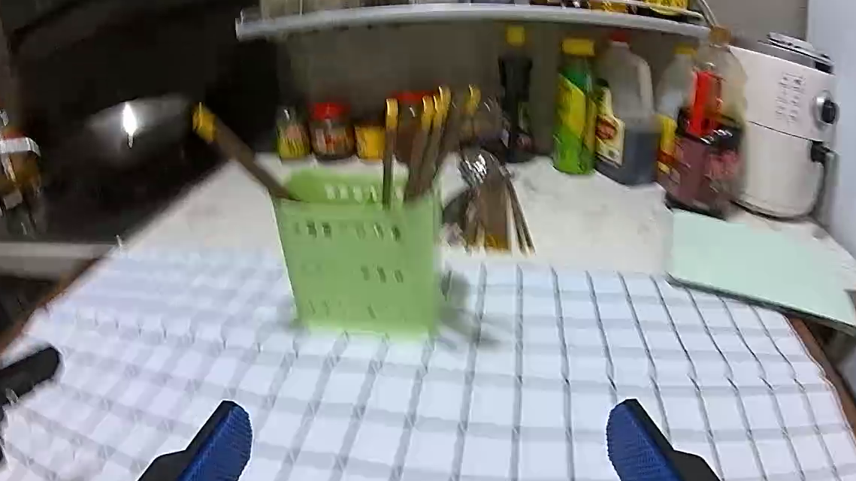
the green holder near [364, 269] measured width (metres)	0.136
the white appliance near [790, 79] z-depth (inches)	19.3
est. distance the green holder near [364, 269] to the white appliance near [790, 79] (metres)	0.677
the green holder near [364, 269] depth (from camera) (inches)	15.3
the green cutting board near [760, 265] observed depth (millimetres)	483
